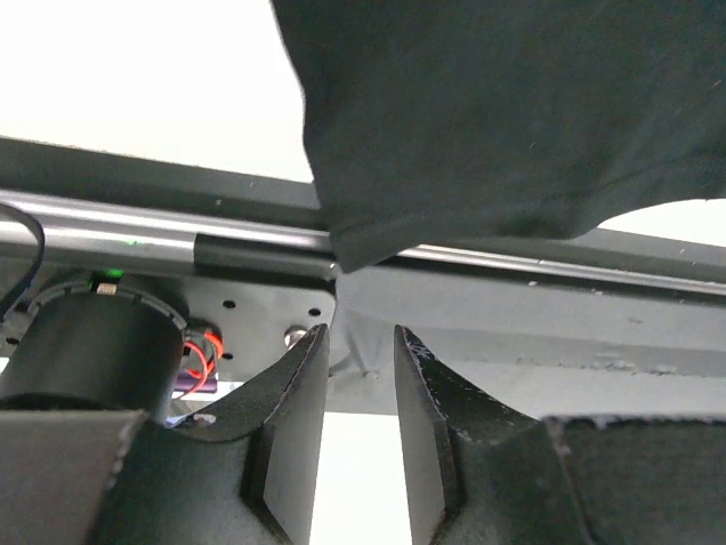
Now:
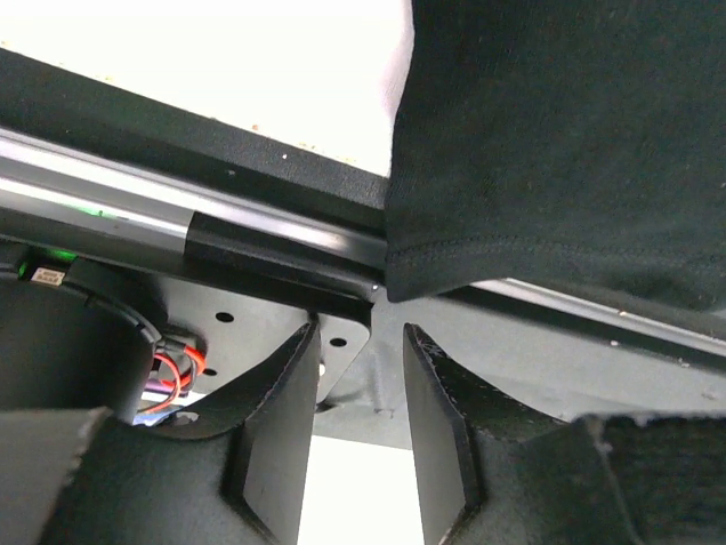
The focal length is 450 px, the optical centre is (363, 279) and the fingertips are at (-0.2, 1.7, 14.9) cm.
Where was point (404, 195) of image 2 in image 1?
[328, 193]
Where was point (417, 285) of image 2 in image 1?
[359, 258]
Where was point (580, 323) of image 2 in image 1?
[501, 273]
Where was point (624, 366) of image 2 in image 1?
[552, 303]
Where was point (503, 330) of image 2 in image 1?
[441, 287]
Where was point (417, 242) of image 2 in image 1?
[348, 225]
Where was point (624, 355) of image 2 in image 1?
[545, 293]
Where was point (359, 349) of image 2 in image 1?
[331, 316]
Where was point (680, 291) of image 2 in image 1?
[548, 226]
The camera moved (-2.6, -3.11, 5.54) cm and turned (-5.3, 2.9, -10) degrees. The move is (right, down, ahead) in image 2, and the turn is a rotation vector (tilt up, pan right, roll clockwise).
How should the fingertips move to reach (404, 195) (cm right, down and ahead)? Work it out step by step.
In image 1: (328, 193)
Lens distortion: small
With the camera's turn undone = (328, 193) rotated by (5.3, -2.9, 10) degrees = (324, 142)
Parallax in x = 324 - 404 = -80 px
Pixels from centre = 324 - 363 = -39 px
Depth = (focal length × move right - pixels from centre × move ahead) / parallax = (450 × (-2.6) - (-39) × 5.54) / (-80) = (-1170 - (-216.06)) / (-80) = -953.94 / (-80) = 11.9 cm
Right of the camera = (x - centre x) × depth / focal length = (404 - 363) × 11.9 / 450 = 1.1 cm
Down from the camera = (y - centre y) × depth / focal length = (195 - 279) × 11.9 / 450 = -2.2 cm
From the fingertips = (right, down, depth) - fingertips = (1.1, -2.2, 11.9) - (-0.2, 1.7, 14.9) = (1.3, -3.9, -3.0) cm
Would the fingertips close on that exact spot? no
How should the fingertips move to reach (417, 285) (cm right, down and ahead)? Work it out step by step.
In image 1: (359, 258)
Lens distortion: small
With the camera's turn undone = (359, 258) rotated by (5.3, -2.9, 10) degrees = (344, 214)
Parallax in x = 344 - 417 = -73 px
Pixels from centre = 344 - 363 = -19 px
Depth = (focal length × move right - pixels from centre × move ahead) / parallax = (450 × (-2.6) - (-19) × 5.54) / (-73) = (-1170 - (-105.26)) / (-73) = -1064.74 / (-73) = 14.6 cm
Right of the camera = (x - centre x) × depth / focal length = (417 - 363) × 14.6 / 450 = 1.8 cm
Down from the camera = (y - centre y) × depth / focal length = (285 - 279) × 14.6 / 450 = 0.2 cm
From the fingertips = (right, down, depth) - fingertips = (1.8, 0.2, 14.6) - (-0.2, 1.7, 14.9) = (2.0, -1.5, -0.3) cm
Would the fingertips close on that exact spot? maybe
